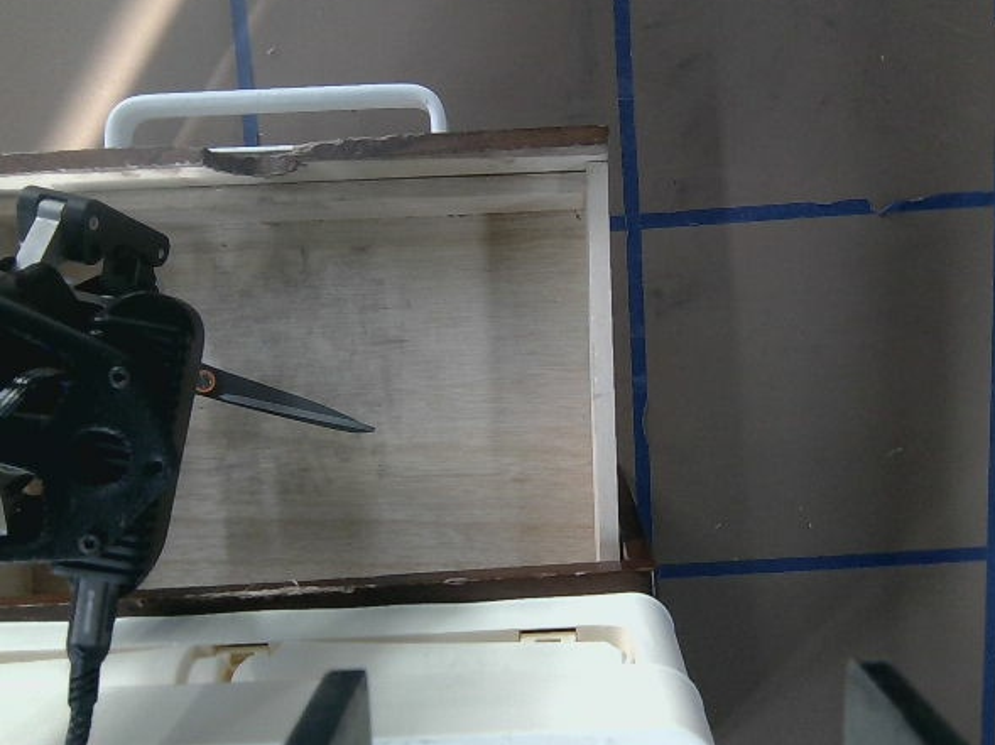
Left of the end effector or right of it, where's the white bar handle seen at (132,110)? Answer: left
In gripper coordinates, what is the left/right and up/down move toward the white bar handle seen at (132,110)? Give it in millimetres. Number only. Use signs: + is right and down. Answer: [-208, -170]
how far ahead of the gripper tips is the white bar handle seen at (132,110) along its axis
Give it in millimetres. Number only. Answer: 224
